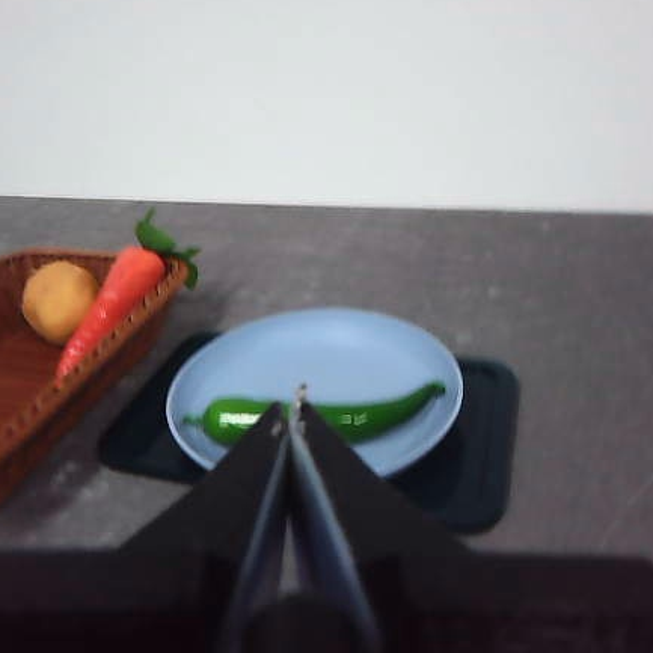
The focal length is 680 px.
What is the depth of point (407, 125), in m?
0.739
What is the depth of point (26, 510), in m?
0.425
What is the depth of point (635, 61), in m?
0.642
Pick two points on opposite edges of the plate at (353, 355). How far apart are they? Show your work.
Real span ≈ 19.8 cm
Opposite edges: (172, 383), (462, 396)
Apparent span = √((462 − 172)² + (396 − 383)²) = 290 px
